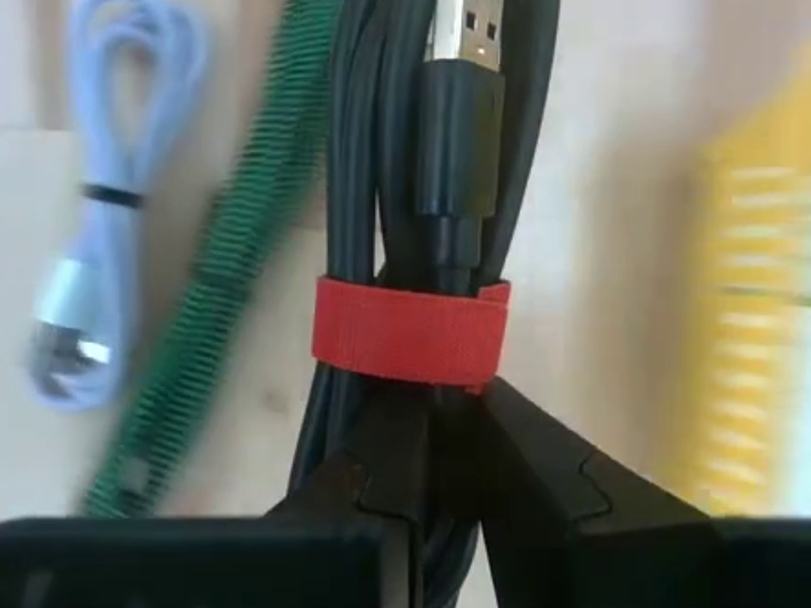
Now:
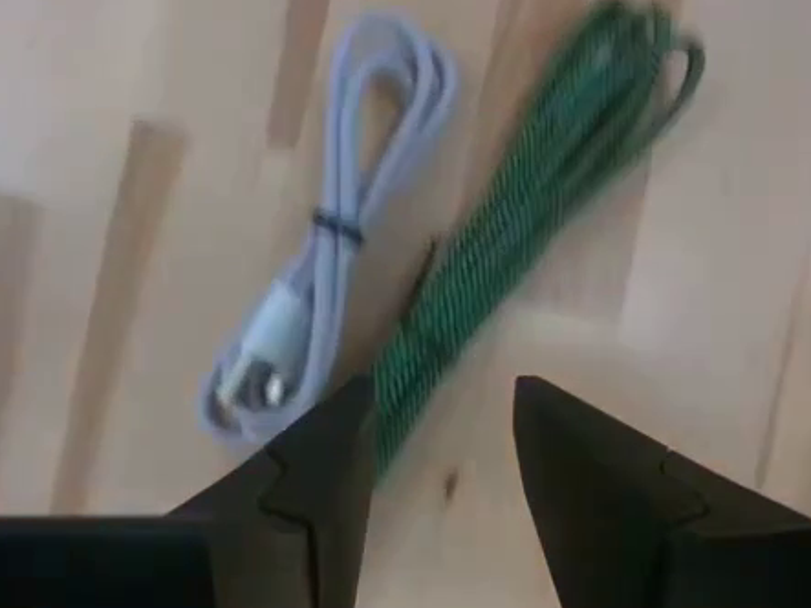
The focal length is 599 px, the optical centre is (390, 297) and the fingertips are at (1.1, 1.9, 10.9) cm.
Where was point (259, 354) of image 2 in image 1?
[62, 321]
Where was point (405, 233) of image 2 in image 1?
[184, 179]
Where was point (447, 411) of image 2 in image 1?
[251, 336]
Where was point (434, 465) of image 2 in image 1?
[251, 388]
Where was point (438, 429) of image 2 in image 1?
[248, 355]
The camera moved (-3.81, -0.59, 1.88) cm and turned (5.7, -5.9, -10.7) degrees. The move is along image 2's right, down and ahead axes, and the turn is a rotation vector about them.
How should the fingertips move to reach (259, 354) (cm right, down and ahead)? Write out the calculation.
Match in image 1: (62, 321)
Lens distortion: small
With the camera's turn undone = (62, 321) rotated by (-5.7, 5.9, 10.7) degrees = (133, 325)
Shift in x = 133 − 259 = -126 px
Pixels from centre = 133 − 390 = -257 px
Depth = (focal length × move right − pixels from centre × move ahead) ÷ shift = (599 × (-3.81) − (-257) × 1.88) ÷ (-126) = (-2282.19 − (-483.16)) ÷ (-126) = -1799.03 ÷ (-126) = 14.3 cm
Right of the camera = (x − centre x) × depth ÷ focal length = (259 − 390) × 14.3 ÷ 599 = -3.1 cm
Down from the camera = (y − centre y) × depth ÷ focal length = (354 − 297) × 14.3 ÷ 599 = 1.4 cm
Offset = (right, down, depth) − fingertips = (-3.1, 1.4, 14.3) − (1.1, 1.9, 10.9) = (-4.2, -0.5, 3.4) cm
If I closed now, would that point be between the fingertips? no
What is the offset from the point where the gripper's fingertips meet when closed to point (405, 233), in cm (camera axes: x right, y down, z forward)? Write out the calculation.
Match in image 1: (184, 179)
Lens distortion: small
With the camera's turn undone = (184, 179) rotated by (-5.7, 5.9, 10.7) degrees = (272, 213)
Shift in x = 272 − 405 = -133 px
Pixels from centre = 272 − 390 = -118 px
Depth = (focal length × move right − pixels from centre × move ahead) ÷ shift = (599 × (-3.81) − (-118) × 1.88) ÷ (-133) = (-2282.19 − (-221.84)) ÷ (-133) = -2060.35 ÷ (-133) = 15.5 cm
Right of the camera = (x − centre x) × depth ÷ focal length = (405 − 390) × 15.5 ÷ 599 = 0.4 cm
Down from the camera = (y − centre y) × depth ÷ focal length = (233 − 297) × 15.5 ÷ 599 = -1.7 cm
Offset = (right, down, depth) − fingertips = (0.4, -1.7, 15.5) − (1.1, 1.9, 10.9) = (-0.7, -3.6, 4.6) cm
If I closed now, would that point be between the fingertips? no
